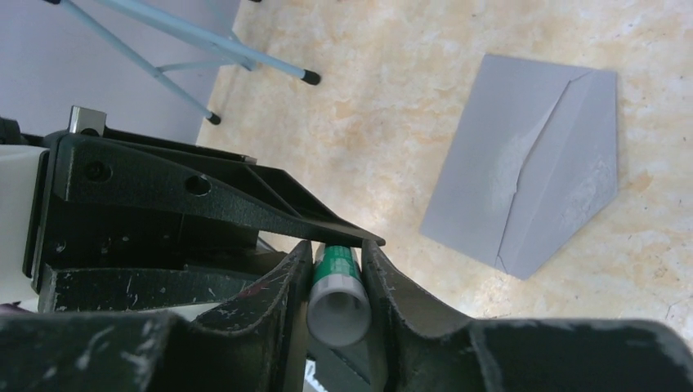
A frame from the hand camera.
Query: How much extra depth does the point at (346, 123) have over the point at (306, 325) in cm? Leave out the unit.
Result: 40.2
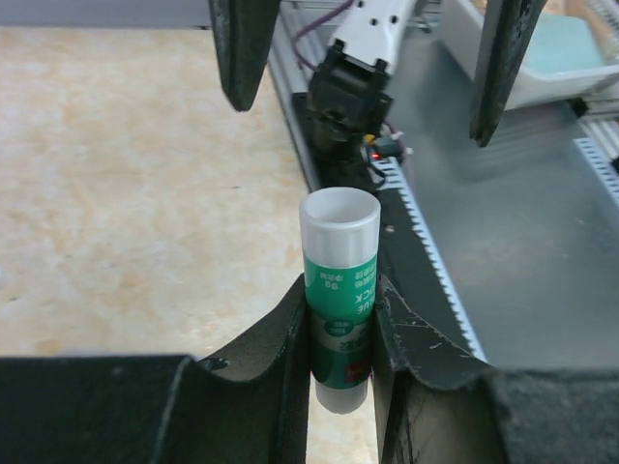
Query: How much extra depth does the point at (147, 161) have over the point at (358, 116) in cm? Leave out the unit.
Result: 7.1
